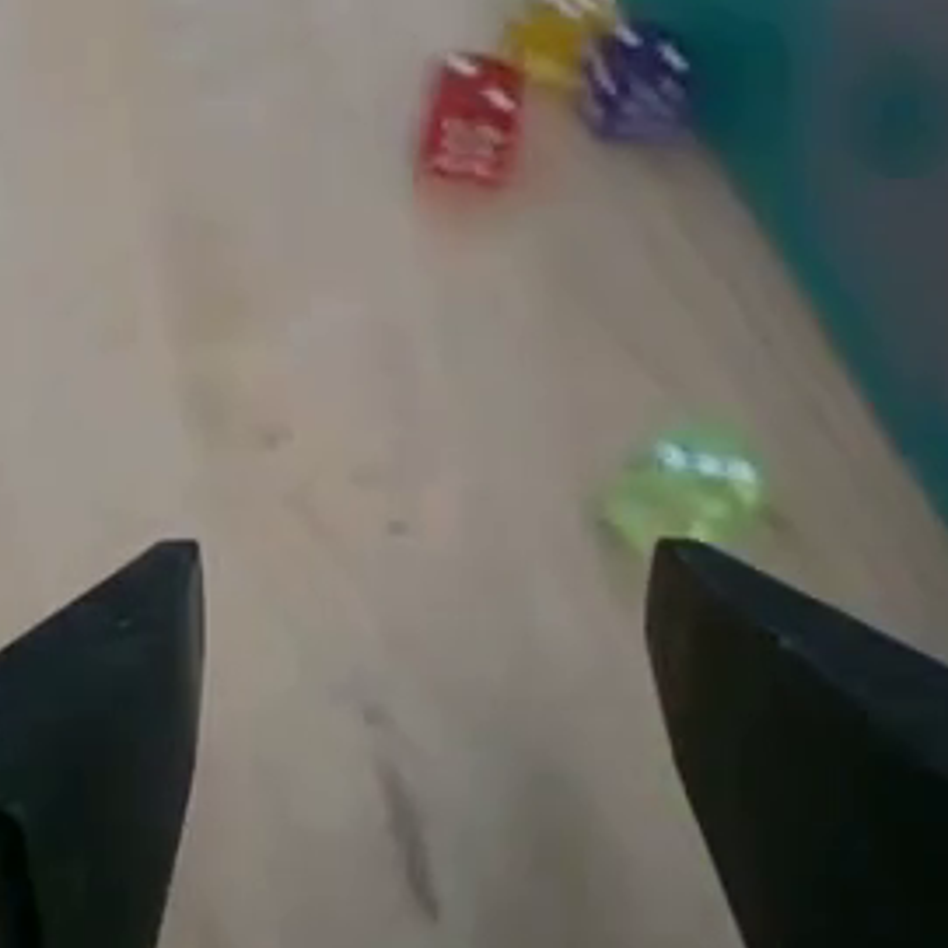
Input: How far is the red die at (467,145) from me, looking through this camera? Measure in centimetres. A rough figure will do.
Output: 17
Input: Give me the depth of the small translucent yellow die at (568,15). Measure in centimetres. A rough figure will do.
Output: 19
Input: I'd like to know the distance between the small translucent yellow die at (568,15) and the red die at (467,145). Measure in centimetres. A rough figure will do.
Output: 4
